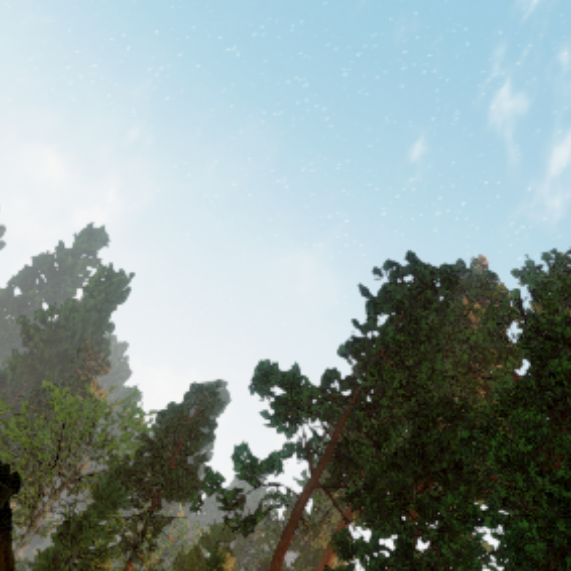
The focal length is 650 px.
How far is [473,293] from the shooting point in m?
66.5

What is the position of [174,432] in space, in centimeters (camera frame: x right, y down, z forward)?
(-958, 1276, 5657)

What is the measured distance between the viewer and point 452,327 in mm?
61935

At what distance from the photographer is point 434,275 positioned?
1930 inches

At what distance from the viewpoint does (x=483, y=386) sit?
2333 inches

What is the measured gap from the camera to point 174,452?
190 feet

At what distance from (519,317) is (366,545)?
31914 mm

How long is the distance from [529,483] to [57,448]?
150 ft

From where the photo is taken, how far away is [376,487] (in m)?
37.4

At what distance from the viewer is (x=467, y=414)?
129 ft

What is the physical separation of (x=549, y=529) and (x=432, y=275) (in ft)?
70.5

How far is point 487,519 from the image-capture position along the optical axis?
30.9m

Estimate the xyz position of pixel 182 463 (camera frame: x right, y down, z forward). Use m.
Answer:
(-8.97, 15.55, 57.27)

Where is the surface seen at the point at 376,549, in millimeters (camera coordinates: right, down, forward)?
(5064, 14629, 36387)

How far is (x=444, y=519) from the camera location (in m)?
35.0

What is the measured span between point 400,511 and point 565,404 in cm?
1086

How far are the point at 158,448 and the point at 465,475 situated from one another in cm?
2825

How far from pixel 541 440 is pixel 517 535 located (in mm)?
6427
